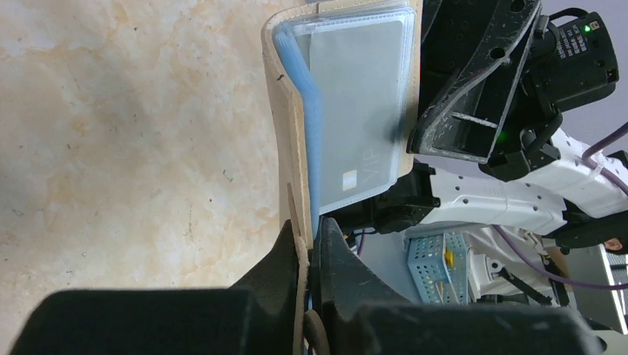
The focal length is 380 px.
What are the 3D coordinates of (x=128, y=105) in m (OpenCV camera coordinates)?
(-0.149, -0.058, 0.300)

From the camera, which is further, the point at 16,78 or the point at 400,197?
the point at 400,197

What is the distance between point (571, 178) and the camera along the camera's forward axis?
0.40m

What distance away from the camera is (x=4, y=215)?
21.1 cm

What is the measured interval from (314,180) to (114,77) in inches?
9.95

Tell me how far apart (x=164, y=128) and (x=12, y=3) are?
128 millimetres

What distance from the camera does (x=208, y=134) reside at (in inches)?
14.81

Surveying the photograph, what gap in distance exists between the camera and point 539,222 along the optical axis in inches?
19.79

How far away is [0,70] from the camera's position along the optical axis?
22.4 centimetres

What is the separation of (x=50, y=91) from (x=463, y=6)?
0.28 metres

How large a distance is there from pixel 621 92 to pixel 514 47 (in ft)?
1.93

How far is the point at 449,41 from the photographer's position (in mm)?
241

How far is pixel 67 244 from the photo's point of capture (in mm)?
237

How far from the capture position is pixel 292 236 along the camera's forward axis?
12.4 centimetres

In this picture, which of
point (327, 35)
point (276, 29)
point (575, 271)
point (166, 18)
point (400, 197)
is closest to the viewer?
point (276, 29)

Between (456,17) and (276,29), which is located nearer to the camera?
(276,29)

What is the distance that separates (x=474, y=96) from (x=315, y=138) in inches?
5.94

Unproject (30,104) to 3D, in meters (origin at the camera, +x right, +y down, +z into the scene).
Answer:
(-0.179, -0.046, 0.234)

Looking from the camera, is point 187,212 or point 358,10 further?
point 187,212

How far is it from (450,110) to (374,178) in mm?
54

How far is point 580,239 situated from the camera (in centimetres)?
50.1

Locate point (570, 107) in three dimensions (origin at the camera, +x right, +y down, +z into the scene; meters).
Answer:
(0.215, -0.059, 0.313)

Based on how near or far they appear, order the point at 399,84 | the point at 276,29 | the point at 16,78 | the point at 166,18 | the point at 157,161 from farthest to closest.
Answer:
the point at 166,18 > the point at 157,161 > the point at 16,78 > the point at 399,84 > the point at 276,29
